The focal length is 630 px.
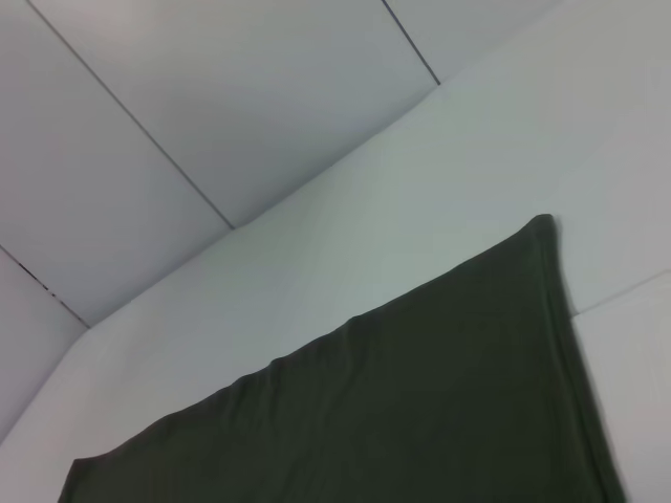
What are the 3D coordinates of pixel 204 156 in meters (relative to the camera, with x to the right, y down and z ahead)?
(-0.209, -0.149, 0.975)

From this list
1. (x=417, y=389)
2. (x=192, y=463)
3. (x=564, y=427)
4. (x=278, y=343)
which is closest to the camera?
(x=564, y=427)

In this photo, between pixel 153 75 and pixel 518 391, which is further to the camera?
pixel 153 75

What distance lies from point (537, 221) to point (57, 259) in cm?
92.6

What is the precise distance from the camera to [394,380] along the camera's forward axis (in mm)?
406

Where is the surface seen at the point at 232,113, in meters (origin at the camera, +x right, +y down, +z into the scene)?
(-0.160, -0.206, 0.933)

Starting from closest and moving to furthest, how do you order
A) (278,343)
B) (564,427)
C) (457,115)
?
(564,427) → (278,343) → (457,115)

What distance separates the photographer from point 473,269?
1.475 ft

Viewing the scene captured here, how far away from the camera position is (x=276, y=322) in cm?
61.4

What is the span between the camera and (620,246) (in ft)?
1.197

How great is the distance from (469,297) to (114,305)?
34.75 inches

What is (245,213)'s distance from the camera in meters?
1.015

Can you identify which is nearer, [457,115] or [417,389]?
[417,389]

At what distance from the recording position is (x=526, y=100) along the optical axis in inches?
24.99

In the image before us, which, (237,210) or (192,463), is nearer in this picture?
(192,463)

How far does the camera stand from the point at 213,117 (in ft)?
3.084

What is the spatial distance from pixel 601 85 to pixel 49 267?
952mm

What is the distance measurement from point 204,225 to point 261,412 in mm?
596

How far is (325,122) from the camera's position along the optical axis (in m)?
0.917

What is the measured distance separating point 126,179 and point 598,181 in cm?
78.1

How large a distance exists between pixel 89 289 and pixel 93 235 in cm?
11.8

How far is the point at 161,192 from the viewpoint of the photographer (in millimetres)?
1017

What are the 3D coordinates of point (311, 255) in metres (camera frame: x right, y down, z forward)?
(-0.033, 0.001, 0.697)
